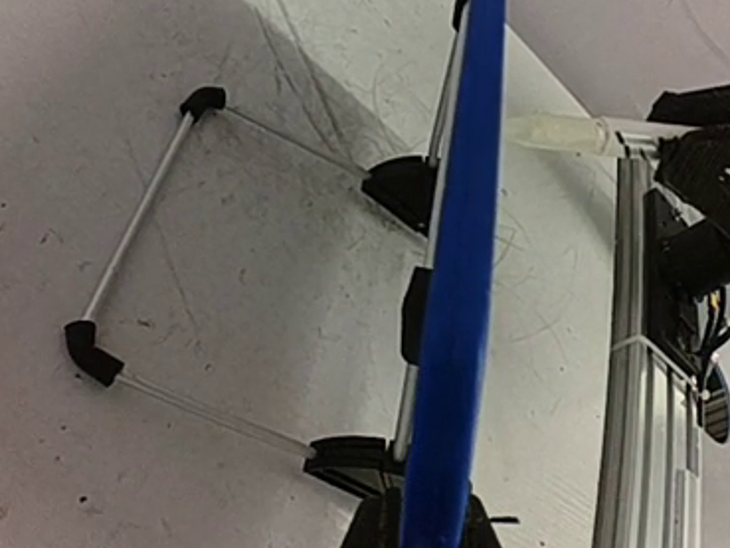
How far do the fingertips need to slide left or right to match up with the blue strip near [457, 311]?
0.3 cm to the right
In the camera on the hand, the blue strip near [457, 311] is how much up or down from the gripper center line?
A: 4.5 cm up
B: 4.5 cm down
A
